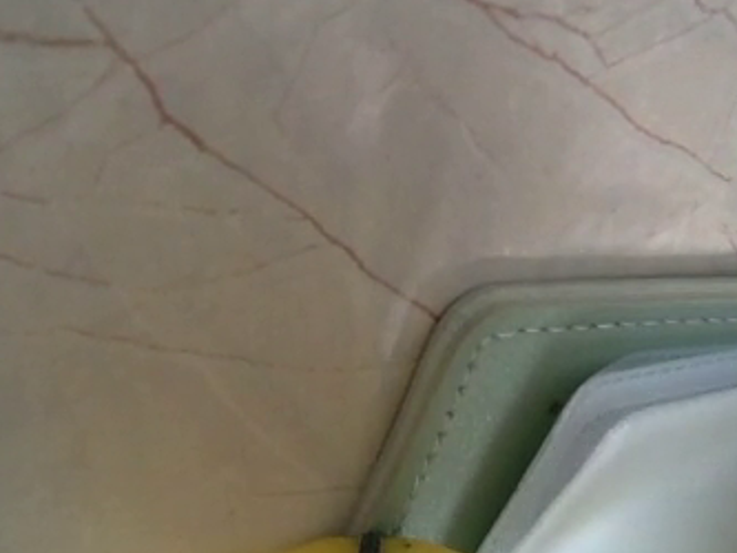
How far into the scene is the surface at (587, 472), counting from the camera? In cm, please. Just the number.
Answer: 9.2
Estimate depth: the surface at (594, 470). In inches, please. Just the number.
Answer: 3.6
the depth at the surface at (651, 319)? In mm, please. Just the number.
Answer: 88
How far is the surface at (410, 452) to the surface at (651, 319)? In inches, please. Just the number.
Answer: 1.1
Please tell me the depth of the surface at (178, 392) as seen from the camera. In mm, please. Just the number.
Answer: 68
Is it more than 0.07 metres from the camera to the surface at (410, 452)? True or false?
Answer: True.
